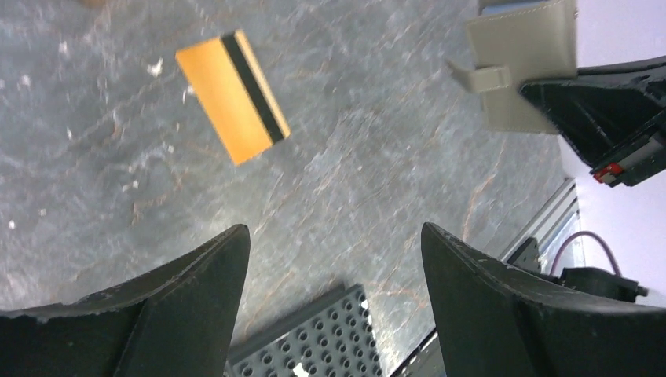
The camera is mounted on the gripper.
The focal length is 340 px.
Which way, and how far, should the hand shift sideways to be centered on the gold-orange credit card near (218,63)?
left 8.2 cm
Is the gripper going to be short of the gold-orange credit card even after moving 34 cm in the direction it points?
no
